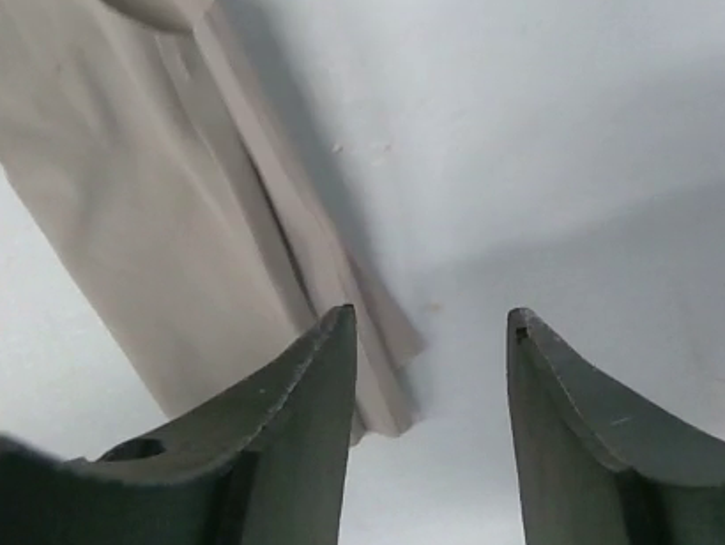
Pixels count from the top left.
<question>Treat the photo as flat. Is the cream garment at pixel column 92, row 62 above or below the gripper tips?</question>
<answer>Above</answer>
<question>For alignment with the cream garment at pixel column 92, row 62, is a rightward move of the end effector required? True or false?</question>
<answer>False</answer>
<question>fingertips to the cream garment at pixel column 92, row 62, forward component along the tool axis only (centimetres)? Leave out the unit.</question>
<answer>8.8</answer>
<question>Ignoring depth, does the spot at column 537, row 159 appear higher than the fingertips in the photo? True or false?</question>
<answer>True</answer>
